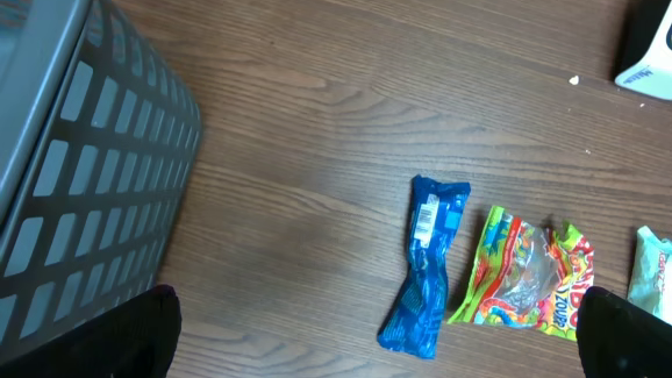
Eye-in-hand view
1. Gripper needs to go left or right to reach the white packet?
Easy: right.
